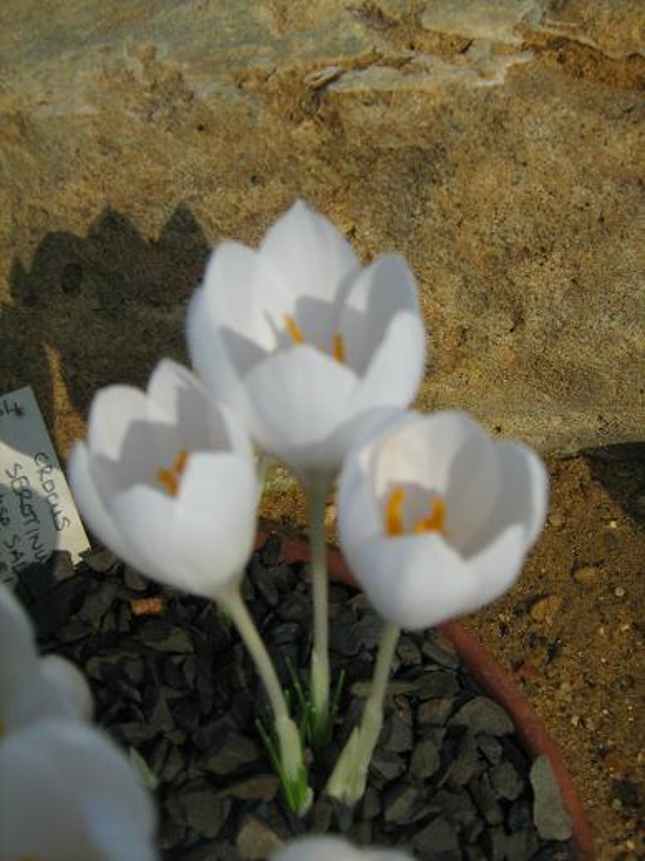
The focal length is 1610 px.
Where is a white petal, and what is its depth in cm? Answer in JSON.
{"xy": [214, 521], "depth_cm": 26.2}
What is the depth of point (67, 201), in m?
0.38
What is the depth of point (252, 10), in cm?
38.1
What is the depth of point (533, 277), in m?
0.41
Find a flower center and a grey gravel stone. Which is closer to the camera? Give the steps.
Flower center: pixel (421, 523), depth ≈ 28.2 cm
Grey gravel stone: pixel (548, 802), depth ≈ 34.3 cm
Compare the depths: 28.2 < 34.3
Answer: flower center
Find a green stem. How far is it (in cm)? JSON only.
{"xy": [320, 608], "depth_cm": 31.0}
